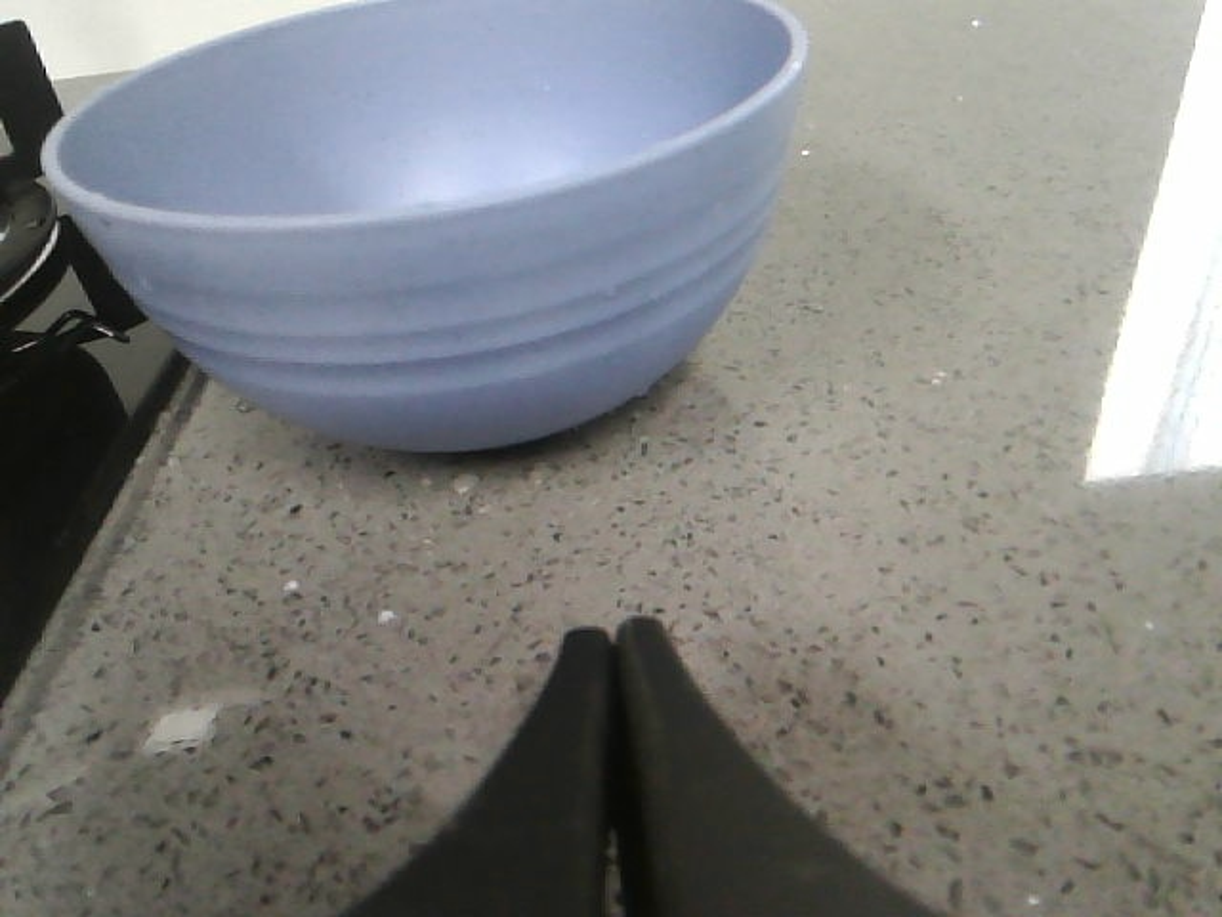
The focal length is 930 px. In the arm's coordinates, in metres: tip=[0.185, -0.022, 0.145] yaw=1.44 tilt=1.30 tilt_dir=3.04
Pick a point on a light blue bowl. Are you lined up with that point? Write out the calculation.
Light blue bowl: at (430, 224)
Going straight down, the gripper lands at: (649, 834)
Error right in the picture ≈ -0.021 m
Error up in the picture ≈ 0.050 m
Picture right, in the arm's axes = (cos(yaw), sin(yaw)) = (cos(1.44), sin(1.44)) = (0.130, 0.991)
Picture up, in the arm's axes = (-sin(yaw), cos(yaw)) = (-0.991, 0.130)
Move = error right × picture right + error up × picture up = -0.021 × (0.130, 0.991) + 0.050 × (-0.991, 0.130) = (-0.052, -0.014) m
Target = tip + move = (0.185, -0.022) + (-0.052, -0.014) = (0.133, -0.036) m
Distance to move = √((-0.052)² + (-0.014)²) = 0.054 m
Lined up (within 0.02 m)? 0.054 ≥ 0.02, so no
